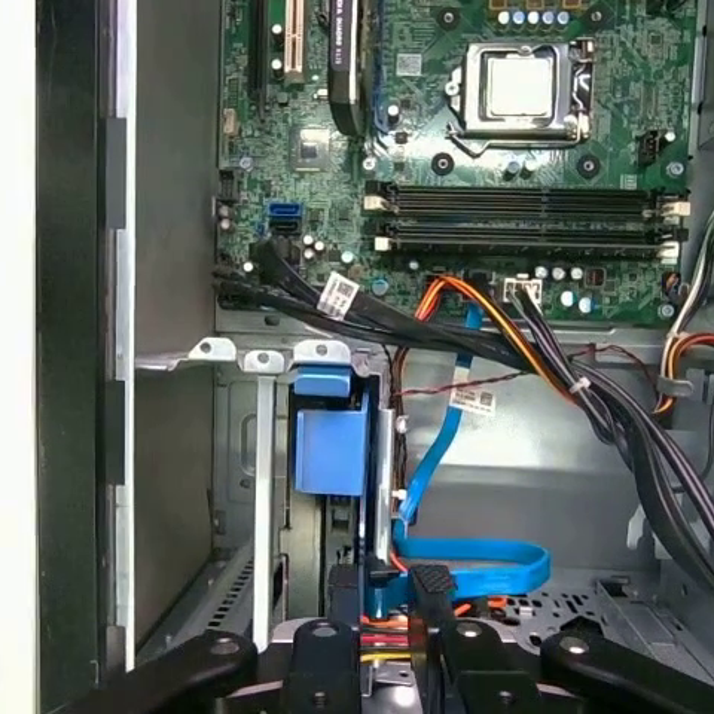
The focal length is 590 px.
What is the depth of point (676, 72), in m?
0.30
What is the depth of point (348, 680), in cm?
10.1
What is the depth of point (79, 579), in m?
0.18
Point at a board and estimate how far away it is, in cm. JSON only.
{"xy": [643, 48], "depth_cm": 30.1}
